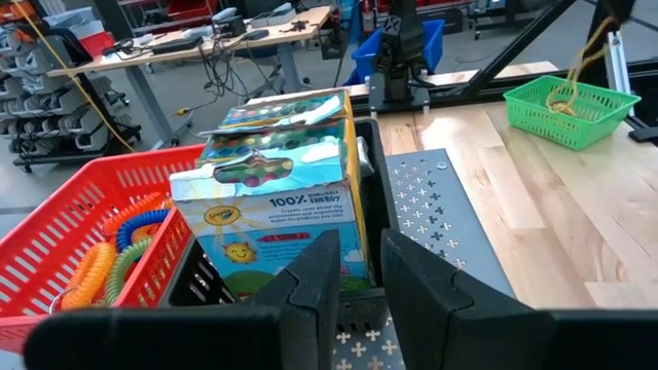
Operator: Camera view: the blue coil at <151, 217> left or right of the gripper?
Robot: Left
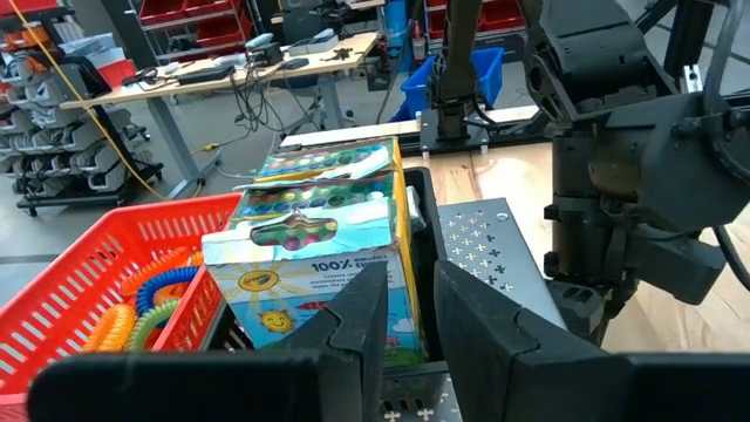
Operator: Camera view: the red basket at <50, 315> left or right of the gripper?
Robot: Left
